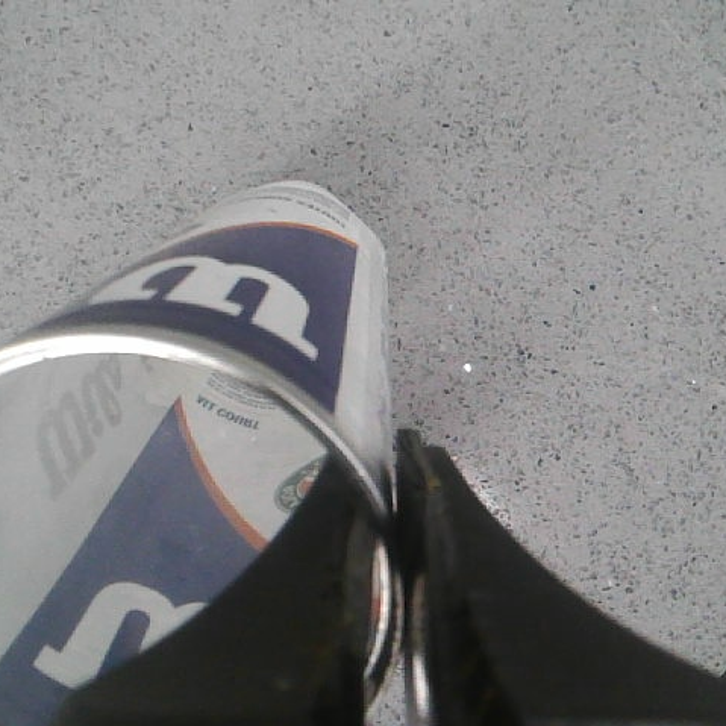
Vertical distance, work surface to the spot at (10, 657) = 16.4 cm
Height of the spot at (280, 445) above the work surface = 13.0 cm
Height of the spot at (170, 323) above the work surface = 20.1 cm
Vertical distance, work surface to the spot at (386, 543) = 19.7 cm
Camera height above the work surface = 30.5 cm
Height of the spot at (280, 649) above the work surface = 23.6 cm
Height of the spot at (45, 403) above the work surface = 15.9 cm
